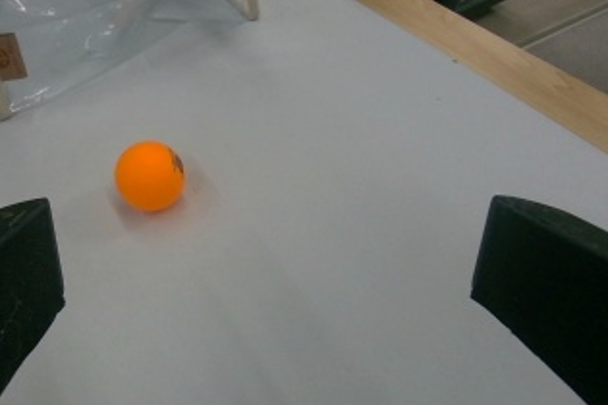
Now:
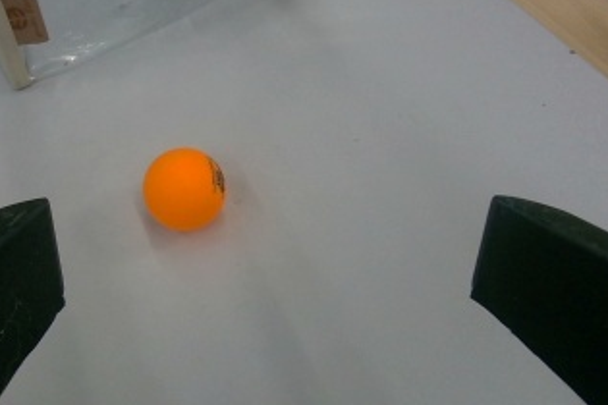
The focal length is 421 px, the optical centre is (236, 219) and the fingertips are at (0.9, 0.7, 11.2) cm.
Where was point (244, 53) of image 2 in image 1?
[192, 79]
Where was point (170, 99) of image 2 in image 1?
[133, 117]
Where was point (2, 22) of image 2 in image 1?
out of view
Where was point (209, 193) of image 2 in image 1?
[170, 173]
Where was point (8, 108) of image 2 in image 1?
out of view
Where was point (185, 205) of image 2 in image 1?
[151, 186]
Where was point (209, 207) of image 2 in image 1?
[171, 186]
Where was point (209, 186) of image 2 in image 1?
[169, 166]
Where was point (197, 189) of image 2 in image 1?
[160, 171]
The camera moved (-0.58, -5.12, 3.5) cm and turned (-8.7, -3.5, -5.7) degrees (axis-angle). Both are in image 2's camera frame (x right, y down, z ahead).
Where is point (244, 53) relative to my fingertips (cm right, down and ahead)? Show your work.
Same point in image 1: (192, 79)
Lens distortion: small
With the camera's turn undone = (192, 79) rotated by (8.7, 3.5, 5.7) degrees = (234, 2)
Disparity in y = 2 - 53 = -51 px
Pixels from centre = 2 - 219 = -217 px
Depth = (focal length * move down - pixels from centre * move ahead) / disparity = (421 * (-5.12) - (-217) * 3.5) / (-51) = (-2155.52 - (-759.5)) / (-51) = -1396.02 / (-51) = 27.4 cm
Right of the camera = (x - centre x) * depth / focal length = (244 - 236) * 27.4 / 421 = 0.5 cm
Down from the camera = (y - centre y) * depth / focal length = (53 - 219) * 27.4 / 421 = -10.8 cm
Offset = (right, down, depth) - fingertips = (0.5, -10.8, 27.4) - (0.9, 0.7, 11.2) = (-0.4, -11.5, 16.2) cm
Between the fingers? no
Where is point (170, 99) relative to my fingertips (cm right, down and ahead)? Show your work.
Same point in image 1: (133, 117)
Lens distortion: small
With the camera's turn undone = (133, 117) rotated by (8.7, 3.5, 5.7) degrees = (170, 39)
Disparity in y = 39 - 99 = -60 px
Pixels from centre = 39 - 219 = -180 px
Depth = (focal length * move down - pixels from centre * move ahead) / disparity = (421 * (-5.12) - (-180) * 3.5) / (-60) = (-2155.52 - (-630)) / (-60) = -1525.52 / (-60) = 25.4 cm
Right of the camera = (x - centre x) * depth / focal length = (170 - 236) * 25.4 / 421 = -4.0 cm
Down from the camera = (y - centre y) * depth / focal length = (99 - 219) * 25.4 / 421 = -7.2 cm
Offset = (right, down, depth) - fingertips = (-4.0, -7.2, 25.4) - (0.9, 0.7, 11.2) = (-4.9, -7.9, 14.2) cm
Between the fingers? no
